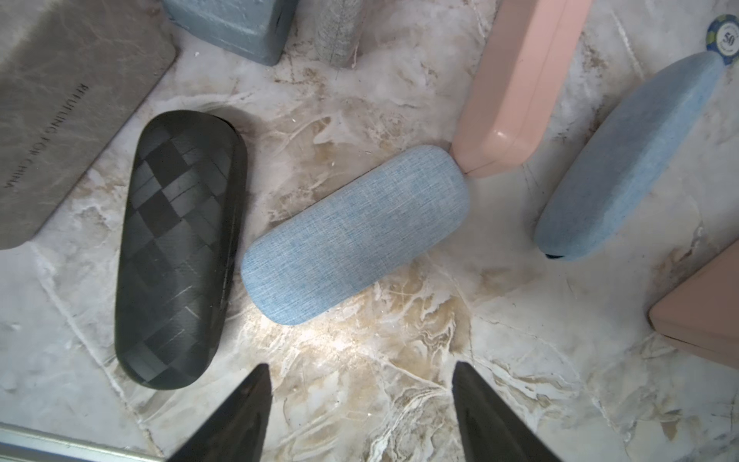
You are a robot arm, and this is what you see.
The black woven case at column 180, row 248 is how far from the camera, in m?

0.15 m

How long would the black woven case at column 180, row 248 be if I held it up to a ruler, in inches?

6 in

